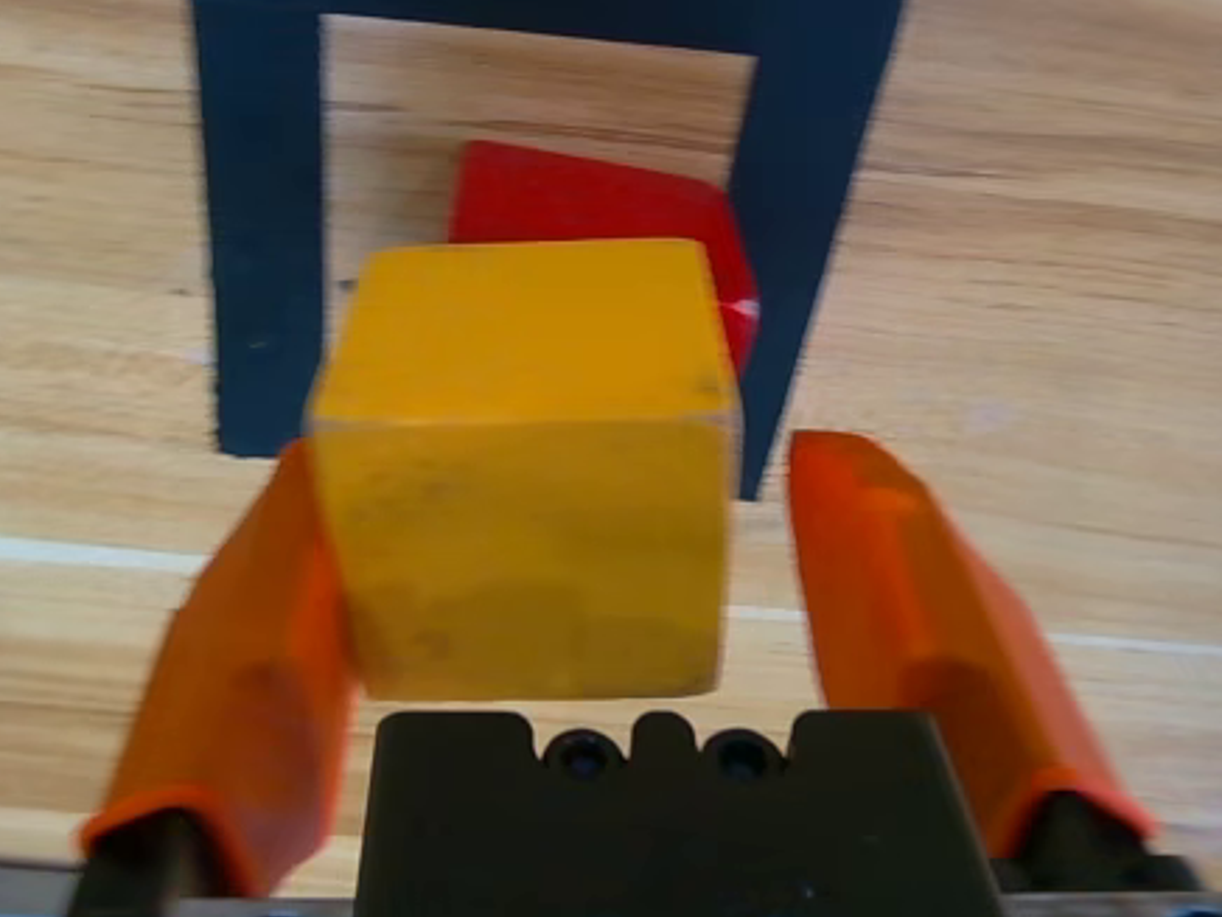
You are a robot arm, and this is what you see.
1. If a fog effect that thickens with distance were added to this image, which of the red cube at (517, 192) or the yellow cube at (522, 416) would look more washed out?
The red cube
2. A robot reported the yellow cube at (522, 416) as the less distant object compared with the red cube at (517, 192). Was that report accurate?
Yes
